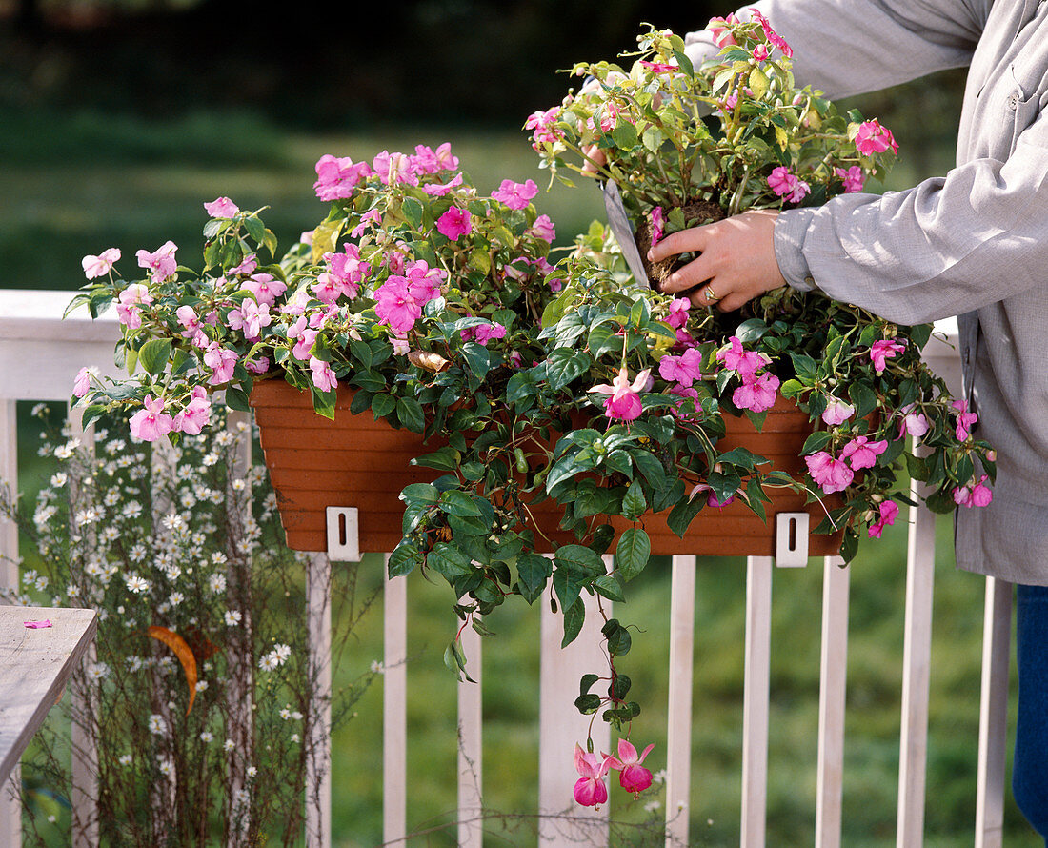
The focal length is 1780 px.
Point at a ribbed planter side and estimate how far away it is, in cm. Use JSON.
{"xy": [389, 468], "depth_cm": 182.9}
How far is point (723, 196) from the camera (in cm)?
184.5
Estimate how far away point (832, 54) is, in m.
2.071
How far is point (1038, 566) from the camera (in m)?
1.932
